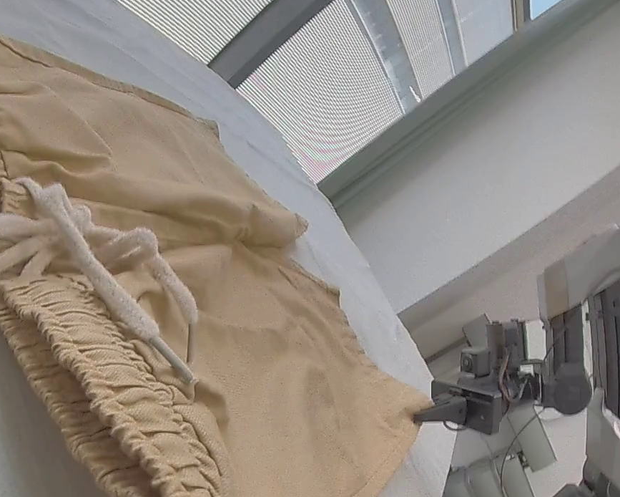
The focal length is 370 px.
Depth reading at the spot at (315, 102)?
It's about 1839 millimeters away.
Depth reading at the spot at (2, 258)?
It's about 93 millimeters away.
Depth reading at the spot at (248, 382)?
It's about 213 millimeters away.
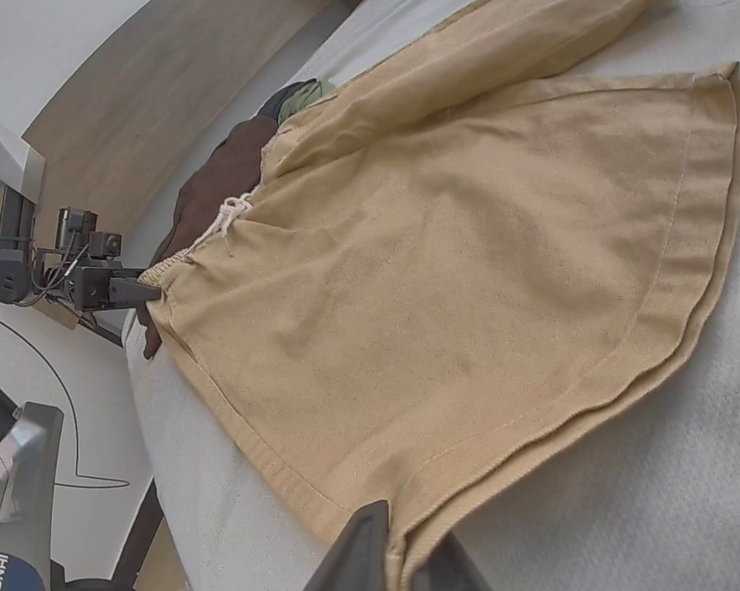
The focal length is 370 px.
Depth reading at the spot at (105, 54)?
It's about 780 millimeters away.
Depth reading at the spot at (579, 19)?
It's about 173 millimeters away.
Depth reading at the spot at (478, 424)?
It's about 113 millimeters away.
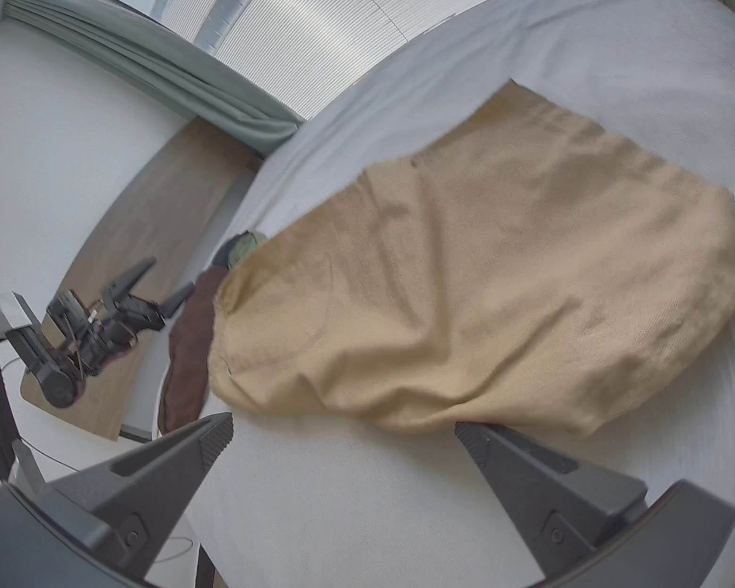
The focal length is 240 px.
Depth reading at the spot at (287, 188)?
It's about 551 millimeters away.
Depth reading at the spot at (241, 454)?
It's about 222 millimeters away.
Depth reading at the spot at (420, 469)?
It's about 119 millimeters away.
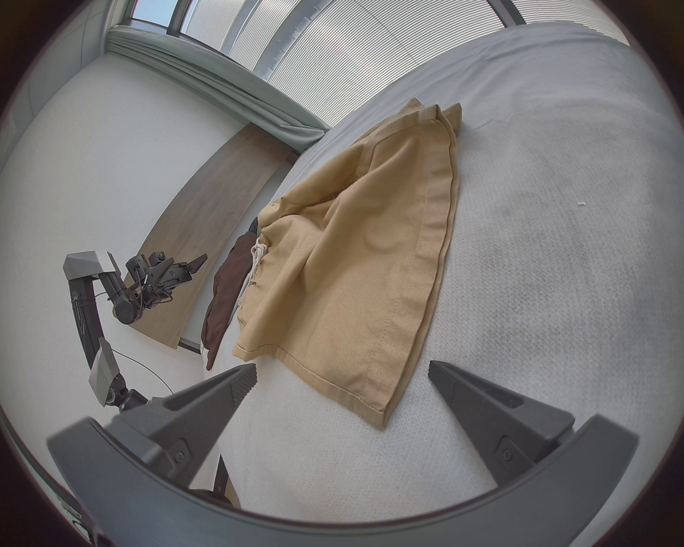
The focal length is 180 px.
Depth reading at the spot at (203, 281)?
It's about 816 millimeters away.
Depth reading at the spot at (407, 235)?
It's about 132 millimeters away.
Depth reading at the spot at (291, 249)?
It's about 208 millimeters away.
